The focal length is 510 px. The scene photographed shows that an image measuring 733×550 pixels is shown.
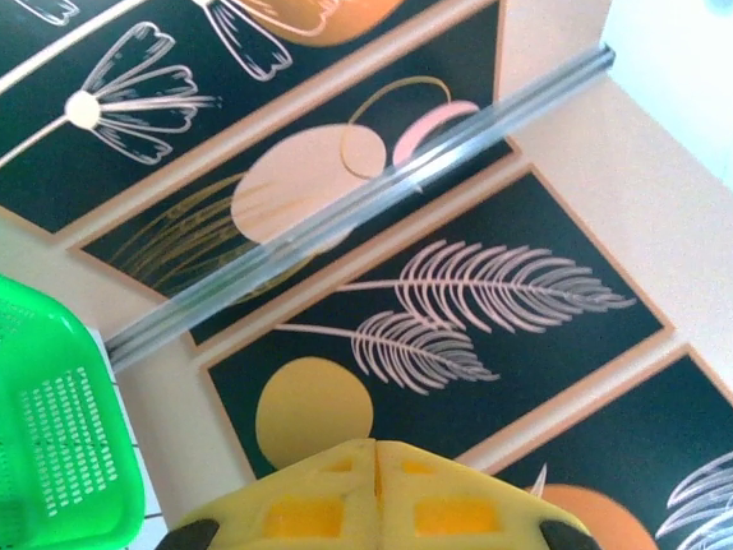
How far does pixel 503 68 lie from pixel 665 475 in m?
0.605

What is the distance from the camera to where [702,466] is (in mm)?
636

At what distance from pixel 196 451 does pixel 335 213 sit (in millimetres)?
427

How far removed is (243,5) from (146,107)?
0.140 meters

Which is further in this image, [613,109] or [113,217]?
[613,109]

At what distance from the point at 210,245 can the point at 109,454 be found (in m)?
0.339

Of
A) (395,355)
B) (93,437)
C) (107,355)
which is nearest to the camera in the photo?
(93,437)

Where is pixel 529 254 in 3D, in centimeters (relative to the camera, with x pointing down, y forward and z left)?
(-3.1, 76.9, -24.7)

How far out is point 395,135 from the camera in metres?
0.757

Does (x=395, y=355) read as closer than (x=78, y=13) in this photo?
No

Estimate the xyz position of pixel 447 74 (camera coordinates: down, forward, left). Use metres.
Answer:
(-0.279, 0.705, -0.113)

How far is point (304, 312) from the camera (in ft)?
2.646

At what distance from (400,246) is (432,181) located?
0.408ft

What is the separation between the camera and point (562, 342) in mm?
719

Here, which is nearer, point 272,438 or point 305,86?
point 305,86

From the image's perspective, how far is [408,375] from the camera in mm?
744

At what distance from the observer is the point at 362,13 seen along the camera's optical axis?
1.794 feet

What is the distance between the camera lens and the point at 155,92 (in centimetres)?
49.5

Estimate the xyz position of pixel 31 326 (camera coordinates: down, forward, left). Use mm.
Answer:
(53, 512, 346)

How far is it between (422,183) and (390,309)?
0.217 m

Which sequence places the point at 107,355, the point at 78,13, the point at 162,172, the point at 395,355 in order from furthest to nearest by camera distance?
1. the point at 107,355
2. the point at 395,355
3. the point at 162,172
4. the point at 78,13

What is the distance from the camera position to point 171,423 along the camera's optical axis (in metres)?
0.780

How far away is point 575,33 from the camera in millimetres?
777
